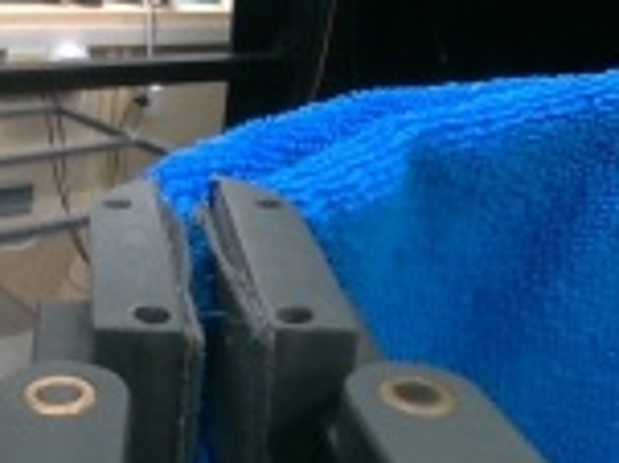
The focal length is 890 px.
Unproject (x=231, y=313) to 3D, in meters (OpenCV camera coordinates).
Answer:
(-0.008, 0.008, 0.087)

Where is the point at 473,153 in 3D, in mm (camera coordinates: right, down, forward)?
(28, -14, 169)

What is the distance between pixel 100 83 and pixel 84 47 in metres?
0.343

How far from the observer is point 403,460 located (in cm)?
6.6

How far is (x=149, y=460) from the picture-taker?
0.275 ft

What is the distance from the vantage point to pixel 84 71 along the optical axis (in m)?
1.253

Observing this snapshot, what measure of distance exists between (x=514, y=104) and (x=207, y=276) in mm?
93

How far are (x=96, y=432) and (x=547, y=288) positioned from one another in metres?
0.135

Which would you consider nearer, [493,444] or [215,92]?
[493,444]

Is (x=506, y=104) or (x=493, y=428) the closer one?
(x=493, y=428)

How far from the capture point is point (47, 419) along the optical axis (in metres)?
0.066

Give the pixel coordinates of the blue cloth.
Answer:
[477,284]

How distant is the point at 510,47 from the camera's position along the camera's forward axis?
1511mm

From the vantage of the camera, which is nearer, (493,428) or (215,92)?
(493,428)

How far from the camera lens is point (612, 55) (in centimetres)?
141.3

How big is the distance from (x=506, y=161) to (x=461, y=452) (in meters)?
0.112

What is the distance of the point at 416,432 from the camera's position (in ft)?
0.230

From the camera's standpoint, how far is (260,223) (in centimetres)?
9.7
